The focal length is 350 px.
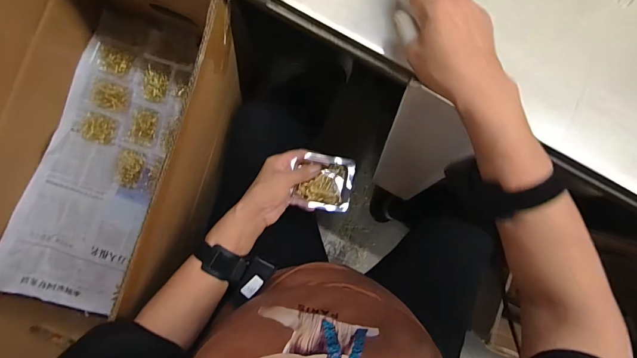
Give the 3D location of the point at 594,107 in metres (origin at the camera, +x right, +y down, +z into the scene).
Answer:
(0.301, -0.078, 0.376)

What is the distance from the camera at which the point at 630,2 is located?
37.9cm

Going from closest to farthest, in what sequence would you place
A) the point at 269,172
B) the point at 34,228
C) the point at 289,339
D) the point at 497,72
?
the point at 497,72 < the point at 289,339 < the point at 269,172 < the point at 34,228

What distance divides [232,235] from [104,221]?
0.361m

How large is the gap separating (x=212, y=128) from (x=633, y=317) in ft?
4.401

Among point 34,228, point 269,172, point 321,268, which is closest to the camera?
point 269,172

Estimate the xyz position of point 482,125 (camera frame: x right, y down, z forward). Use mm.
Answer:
(134, -44, 281)

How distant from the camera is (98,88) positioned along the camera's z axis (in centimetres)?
64.6

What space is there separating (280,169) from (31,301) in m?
0.526

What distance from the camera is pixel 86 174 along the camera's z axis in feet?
2.148

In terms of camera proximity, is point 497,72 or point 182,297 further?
point 182,297

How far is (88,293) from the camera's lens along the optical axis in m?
0.645

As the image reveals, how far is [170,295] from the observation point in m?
0.398

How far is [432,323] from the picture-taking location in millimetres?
624

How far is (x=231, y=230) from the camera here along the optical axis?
17.09 inches

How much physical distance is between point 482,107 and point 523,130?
44mm

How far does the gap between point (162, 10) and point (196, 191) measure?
339 millimetres

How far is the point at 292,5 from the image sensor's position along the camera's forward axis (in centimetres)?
38.1

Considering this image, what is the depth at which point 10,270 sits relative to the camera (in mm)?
607

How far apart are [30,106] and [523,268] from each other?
0.742 m

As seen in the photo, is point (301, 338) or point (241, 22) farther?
point (241, 22)

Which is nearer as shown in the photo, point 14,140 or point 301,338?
point 301,338

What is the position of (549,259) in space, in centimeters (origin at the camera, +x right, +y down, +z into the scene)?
(19.0, 6.6, 28.4)
